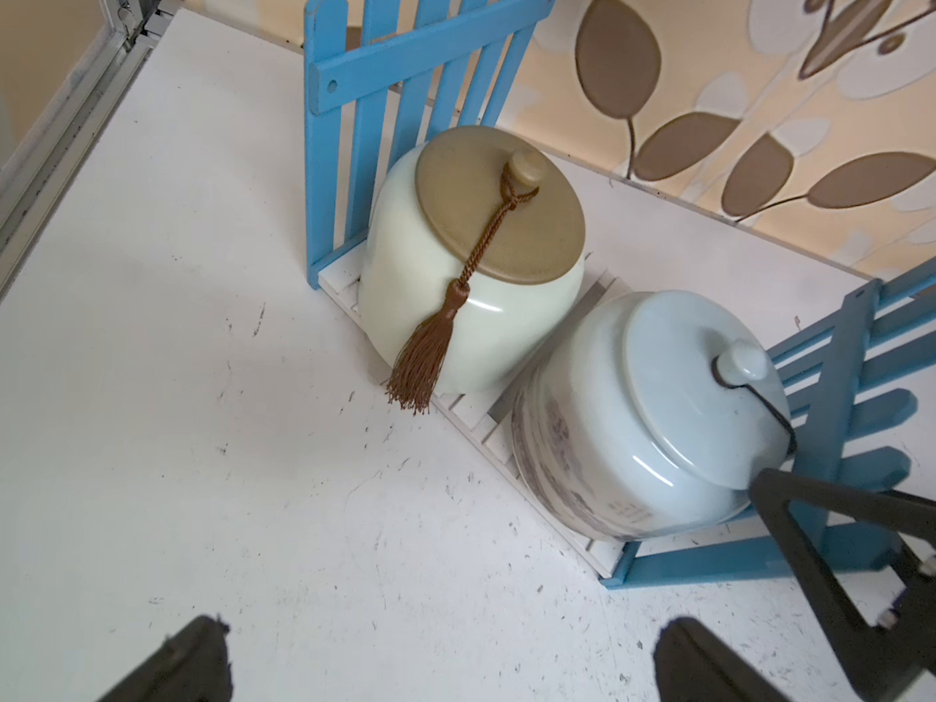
- The brown tassel seen at (427,356): still ahead of the fingertips after they advance 33 cm in the direction they face? Return JSON.
- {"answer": false}
- Within 3 cm, is the end effector aimed at the brown tassel seen at (427,356)? Return JSON.
- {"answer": true}
